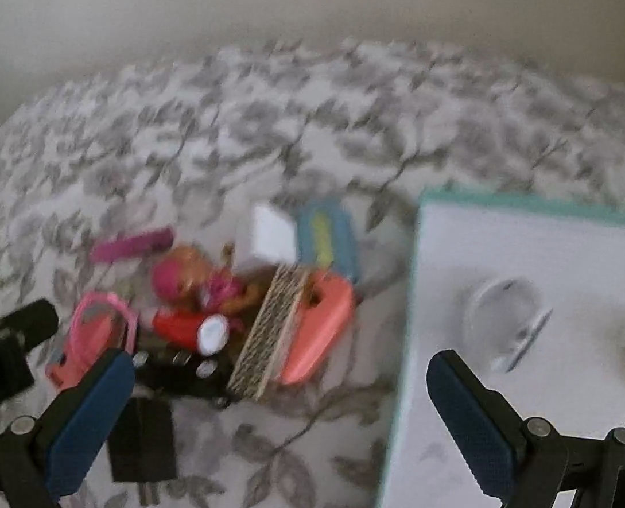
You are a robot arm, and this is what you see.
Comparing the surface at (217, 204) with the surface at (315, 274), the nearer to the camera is the surface at (315, 274).
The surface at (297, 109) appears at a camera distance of 341 mm.
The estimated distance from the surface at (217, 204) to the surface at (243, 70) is 233 mm.
